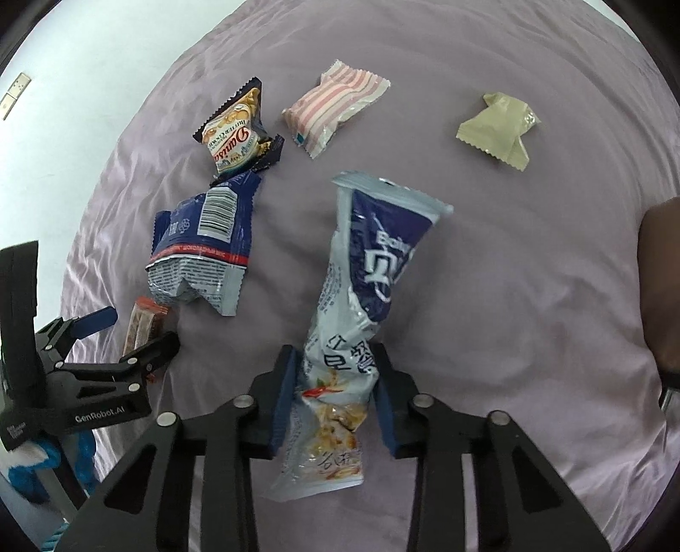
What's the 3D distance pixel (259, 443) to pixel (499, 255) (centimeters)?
I get 11.8 centimeters.

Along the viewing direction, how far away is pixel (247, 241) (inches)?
About 5.3 inches.

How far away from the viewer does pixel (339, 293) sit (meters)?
0.091 meters from the camera.

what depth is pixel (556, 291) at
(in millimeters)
89 millimeters, roughly.

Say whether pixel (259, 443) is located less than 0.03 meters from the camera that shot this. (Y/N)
N.

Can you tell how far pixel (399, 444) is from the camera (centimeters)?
The depth is 6.4 centimeters.

